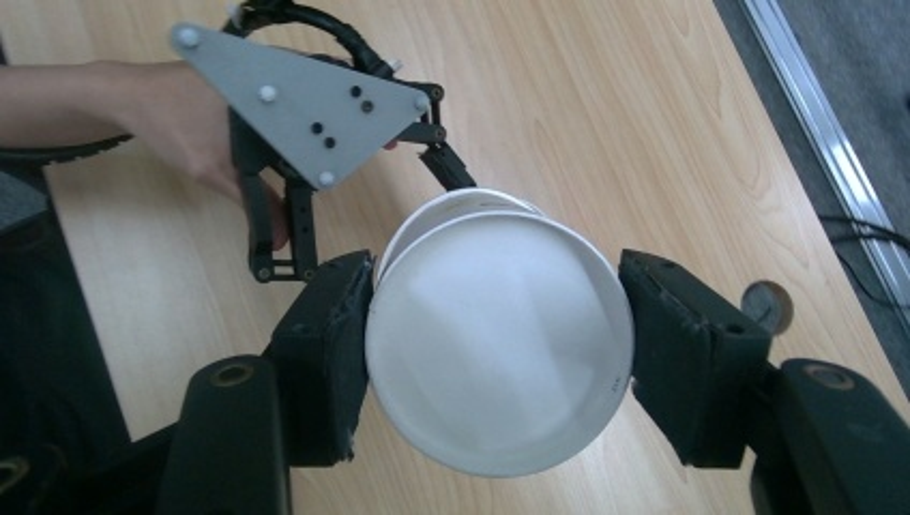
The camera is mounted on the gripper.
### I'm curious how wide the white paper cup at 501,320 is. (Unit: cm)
Something like 5.0 cm.

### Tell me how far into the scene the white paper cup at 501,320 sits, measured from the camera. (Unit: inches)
3.5 in.

